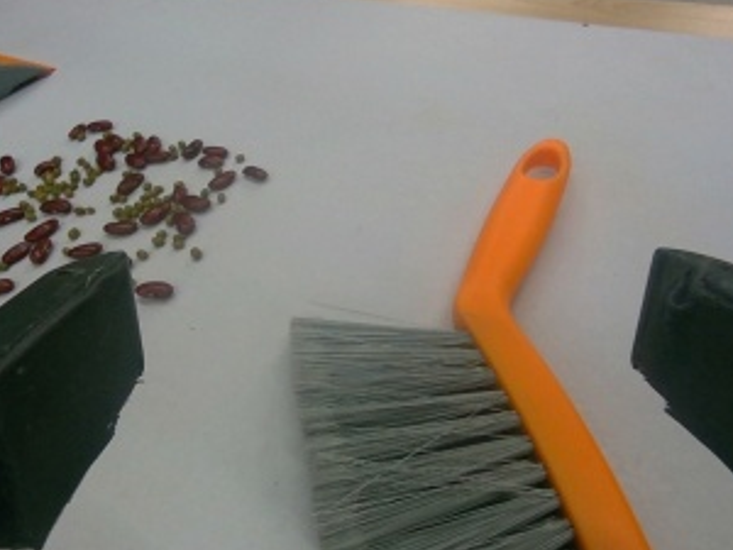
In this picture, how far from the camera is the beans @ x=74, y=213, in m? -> 0.261 meters
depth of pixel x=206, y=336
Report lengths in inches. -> 8.0 inches
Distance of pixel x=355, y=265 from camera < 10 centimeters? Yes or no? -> no
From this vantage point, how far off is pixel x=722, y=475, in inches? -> 6.1 inches
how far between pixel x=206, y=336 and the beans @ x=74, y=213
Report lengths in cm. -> 11.7 centimeters
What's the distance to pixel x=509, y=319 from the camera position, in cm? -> 18.0 centimeters
